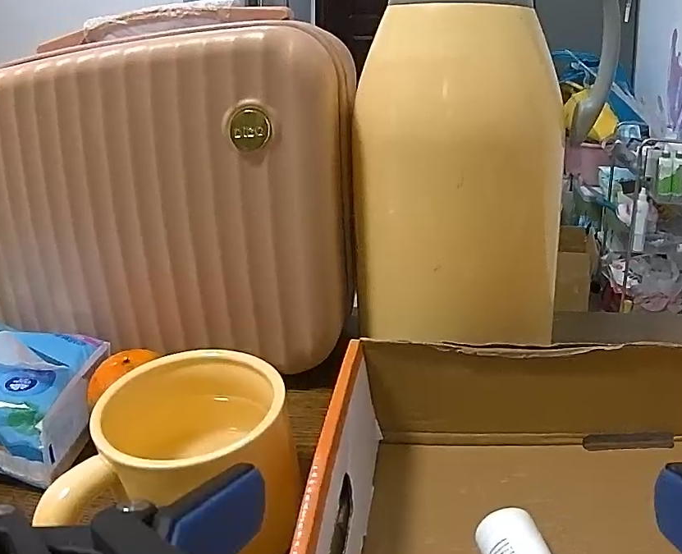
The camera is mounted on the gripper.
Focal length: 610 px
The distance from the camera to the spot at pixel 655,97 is 2232 mm.
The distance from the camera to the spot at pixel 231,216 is 372 mm.
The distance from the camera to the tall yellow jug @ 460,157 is 344 mm.
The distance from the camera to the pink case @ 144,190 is 372 mm.
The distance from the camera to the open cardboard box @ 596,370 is 316 mm.
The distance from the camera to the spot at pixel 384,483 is 321 mm.
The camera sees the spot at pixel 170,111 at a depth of 351 mm.
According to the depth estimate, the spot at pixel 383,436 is 352 mm from the camera.
